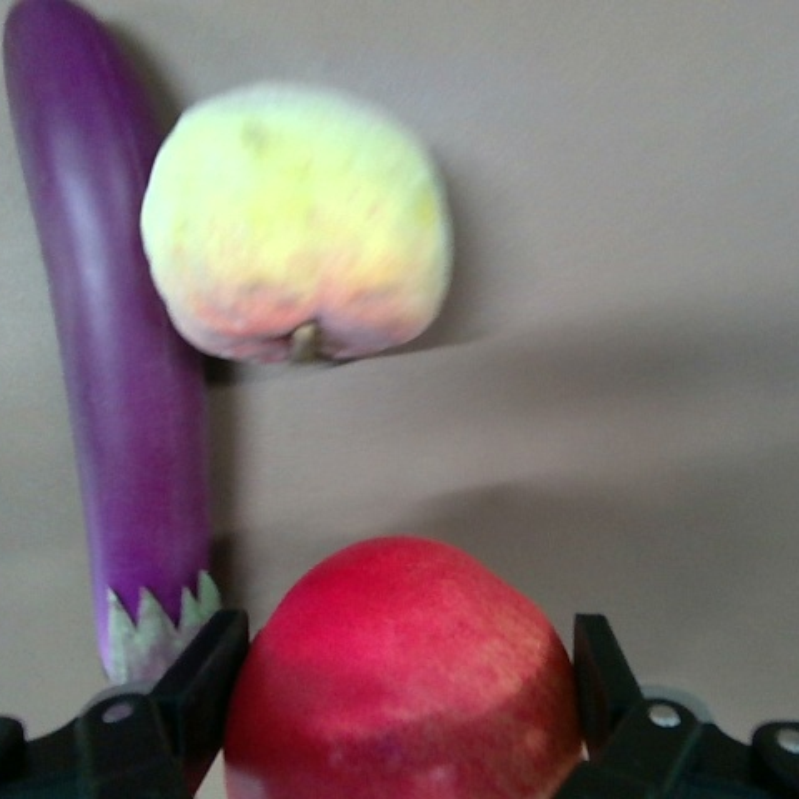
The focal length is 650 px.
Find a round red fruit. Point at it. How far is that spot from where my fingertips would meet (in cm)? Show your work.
Where the fingertips would meet: pixel (416, 636), depth ~ 16.4 cm
Round red fruit: pixel (406, 708), depth ~ 11.3 cm
Forward = object depth - fingertip depth = 11.3 - 16.4 = -5.1 cm
Right of the fingertips ~ 0.2 cm
Down from the fingertips ~ -0.6 cm
Distance = sqrt(forward**2 + right**2 + down**2) = sqrt((-5.1)**2 + 0.2**2 + (-0.6)**2) = 5.1 cm
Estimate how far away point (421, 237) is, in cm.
15.9
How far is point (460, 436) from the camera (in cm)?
22.4
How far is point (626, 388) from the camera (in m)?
0.219
